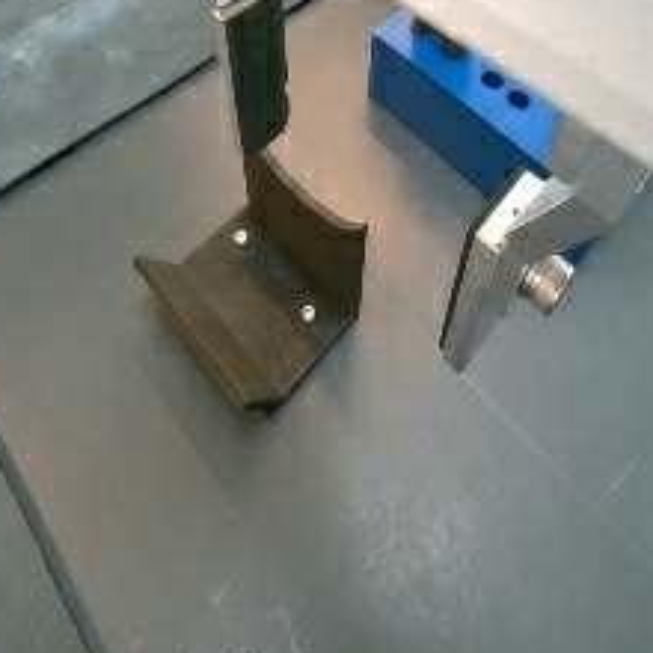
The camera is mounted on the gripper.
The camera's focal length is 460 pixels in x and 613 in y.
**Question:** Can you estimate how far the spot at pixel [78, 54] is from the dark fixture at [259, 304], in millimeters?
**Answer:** The distance is about 257 millimeters.

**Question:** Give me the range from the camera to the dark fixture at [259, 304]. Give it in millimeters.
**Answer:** 341 millimeters, roughly.

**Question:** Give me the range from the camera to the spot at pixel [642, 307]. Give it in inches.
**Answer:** About 13.8 inches.

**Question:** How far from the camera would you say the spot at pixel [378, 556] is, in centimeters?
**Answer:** Depth: 27.5 centimeters.

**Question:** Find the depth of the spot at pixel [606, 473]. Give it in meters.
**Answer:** The camera is 0.297 meters from the spot at pixel [606, 473].

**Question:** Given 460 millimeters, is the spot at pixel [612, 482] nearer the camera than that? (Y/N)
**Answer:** Y.

